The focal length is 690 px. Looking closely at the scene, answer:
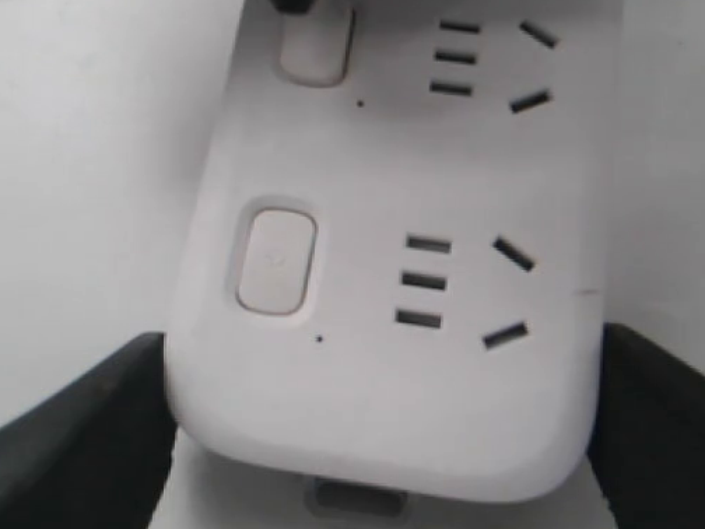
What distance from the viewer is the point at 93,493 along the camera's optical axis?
0.310 feet

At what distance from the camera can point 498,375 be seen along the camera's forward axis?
0.357 feet

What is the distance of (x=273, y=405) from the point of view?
0.109m

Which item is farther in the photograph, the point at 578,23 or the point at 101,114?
the point at 101,114

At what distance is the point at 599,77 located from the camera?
12.1cm

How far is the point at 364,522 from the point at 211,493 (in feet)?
0.098

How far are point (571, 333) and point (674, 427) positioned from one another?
0.071 ft

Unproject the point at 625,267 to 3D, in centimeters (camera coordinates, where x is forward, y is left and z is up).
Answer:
(14.3, -5.7, -0.1)

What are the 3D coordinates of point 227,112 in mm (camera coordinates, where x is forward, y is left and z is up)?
(122, 22, 27)

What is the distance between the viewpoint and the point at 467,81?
121 millimetres

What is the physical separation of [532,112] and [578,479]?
2.78 inches

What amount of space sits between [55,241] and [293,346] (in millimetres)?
67

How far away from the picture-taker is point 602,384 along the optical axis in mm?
119

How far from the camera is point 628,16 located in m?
0.156

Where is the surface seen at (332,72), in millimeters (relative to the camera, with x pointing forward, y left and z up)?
(122, 4, 35)

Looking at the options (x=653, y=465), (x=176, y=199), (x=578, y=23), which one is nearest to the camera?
(x=653, y=465)

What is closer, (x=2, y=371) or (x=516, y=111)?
(x=516, y=111)

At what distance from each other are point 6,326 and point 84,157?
39 millimetres

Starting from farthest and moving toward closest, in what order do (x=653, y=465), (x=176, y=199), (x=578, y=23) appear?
1. (x=176, y=199)
2. (x=578, y=23)
3. (x=653, y=465)

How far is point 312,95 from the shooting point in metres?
0.121

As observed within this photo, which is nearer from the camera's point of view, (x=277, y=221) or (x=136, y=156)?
(x=277, y=221)

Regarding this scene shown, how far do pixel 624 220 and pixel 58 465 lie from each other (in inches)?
4.55

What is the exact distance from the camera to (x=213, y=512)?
0.445 feet
